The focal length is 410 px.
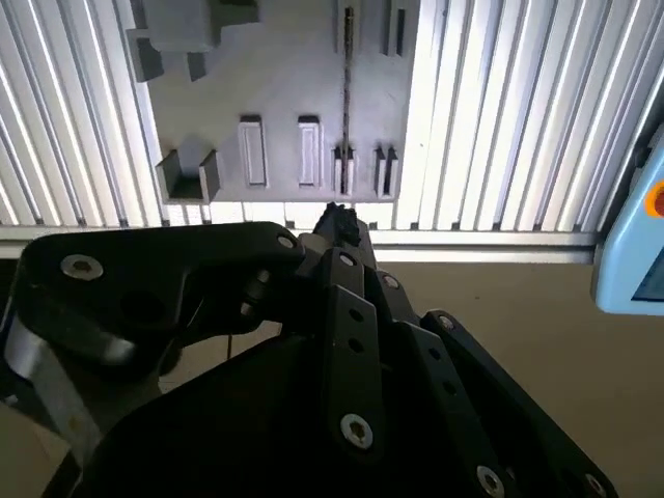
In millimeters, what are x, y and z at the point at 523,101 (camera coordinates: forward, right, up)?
(337, 159, 122)

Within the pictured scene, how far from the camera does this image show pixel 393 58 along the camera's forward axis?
0.310 m

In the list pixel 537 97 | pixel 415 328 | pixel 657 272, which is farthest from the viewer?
pixel 657 272

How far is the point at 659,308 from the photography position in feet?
1.296

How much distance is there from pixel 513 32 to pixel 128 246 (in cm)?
33.1

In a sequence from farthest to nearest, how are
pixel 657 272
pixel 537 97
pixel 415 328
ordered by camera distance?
pixel 657 272
pixel 537 97
pixel 415 328

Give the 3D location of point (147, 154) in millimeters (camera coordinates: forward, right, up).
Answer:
(355, -159, 82)

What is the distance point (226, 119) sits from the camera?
332 millimetres

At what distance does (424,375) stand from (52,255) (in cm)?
7.2

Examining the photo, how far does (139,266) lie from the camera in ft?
0.254

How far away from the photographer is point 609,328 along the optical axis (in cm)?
75.0

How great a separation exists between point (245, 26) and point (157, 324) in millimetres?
291

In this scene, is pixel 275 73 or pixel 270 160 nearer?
pixel 275 73

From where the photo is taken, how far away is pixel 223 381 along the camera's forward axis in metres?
0.069

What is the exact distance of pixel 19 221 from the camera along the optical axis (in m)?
0.387

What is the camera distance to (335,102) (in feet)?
1.070

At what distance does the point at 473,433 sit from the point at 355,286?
0.150ft

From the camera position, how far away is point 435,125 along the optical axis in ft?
1.127

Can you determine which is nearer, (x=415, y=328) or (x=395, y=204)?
(x=415, y=328)

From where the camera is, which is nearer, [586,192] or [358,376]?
[358,376]

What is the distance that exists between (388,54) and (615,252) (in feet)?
0.867

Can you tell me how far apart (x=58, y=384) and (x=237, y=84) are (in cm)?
29.8

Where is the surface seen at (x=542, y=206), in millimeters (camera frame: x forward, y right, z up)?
(388, 201, 39)
